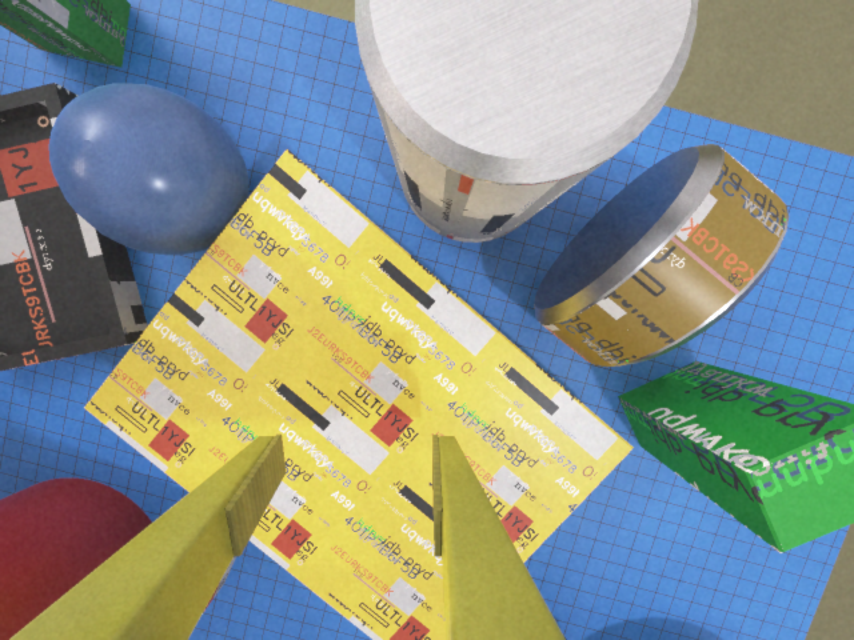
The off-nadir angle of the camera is 5 deg.
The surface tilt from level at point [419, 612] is 0 deg.
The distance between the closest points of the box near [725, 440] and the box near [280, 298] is 1.6 centimetres.
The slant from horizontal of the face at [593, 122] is 0 deg.
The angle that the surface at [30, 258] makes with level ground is 0 deg.
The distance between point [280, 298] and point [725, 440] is 17.6 centimetres.
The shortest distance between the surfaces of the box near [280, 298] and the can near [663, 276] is 1.4 centimetres.
